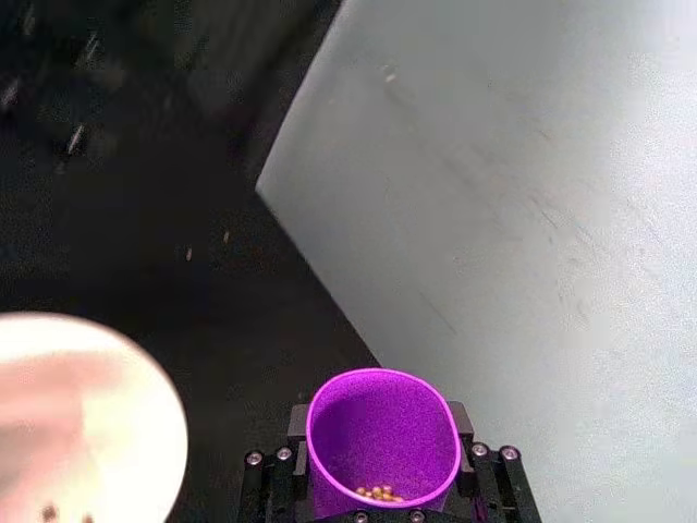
The range from the camera to the spot at pixel (545, 16) is six hundred twenty-two millimetres.
Between the spot at pixel (216, 300) and the spot at pixel (632, 244), the nearer to the camera turns out to be the spot at pixel (216, 300).
Between the spot at pixel (26, 374) and the spot at pixel (441, 432), the one that comes first in depth is the spot at pixel (441, 432).
Looking at the spot at pixel (680, 203) and the spot at pixel (425, 479), the one further back is the spot at pixel (680, 203).
The Euclidean distance from the spot at pixel (632, 244) to the spot at pixel (441, 432) measures five hundred fifty-nine millimetres.
The real-world distance between the spot at pixel (425, 479) and the spot at pixel (216, 300) is approximately three hundred four millimetres.
